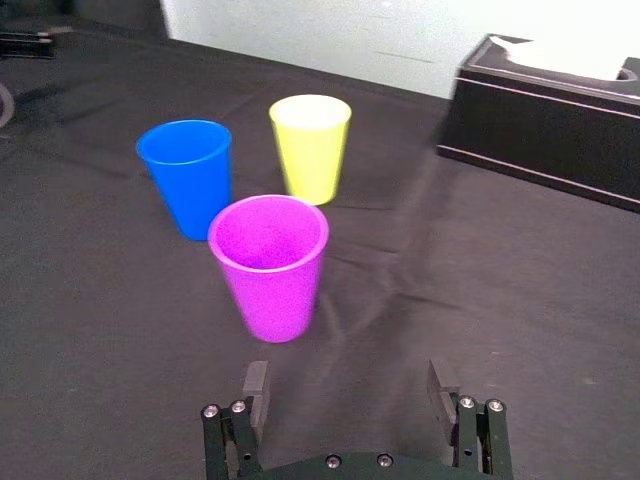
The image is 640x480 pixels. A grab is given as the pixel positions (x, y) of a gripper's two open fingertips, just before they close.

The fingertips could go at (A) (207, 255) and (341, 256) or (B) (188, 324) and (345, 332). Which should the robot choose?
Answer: A

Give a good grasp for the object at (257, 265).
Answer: [[200, 274], [344, 258]]

